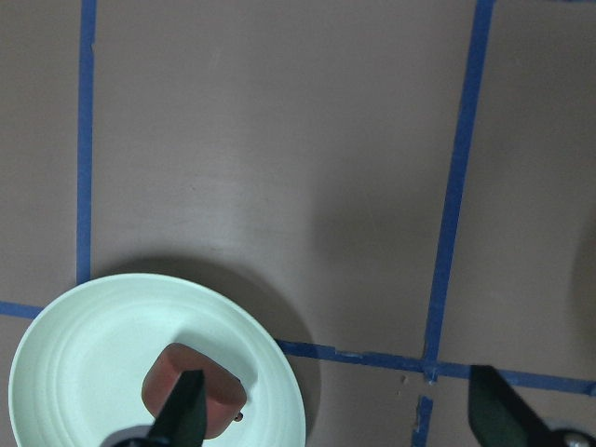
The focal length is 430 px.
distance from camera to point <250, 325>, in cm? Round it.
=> 27 cm
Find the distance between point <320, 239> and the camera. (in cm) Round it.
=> 28 cm
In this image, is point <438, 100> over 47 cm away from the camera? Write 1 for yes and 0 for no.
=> 0
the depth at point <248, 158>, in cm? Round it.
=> 28 cm
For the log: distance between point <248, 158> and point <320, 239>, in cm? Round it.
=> 7 cm
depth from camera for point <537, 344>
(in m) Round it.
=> 0.28 m
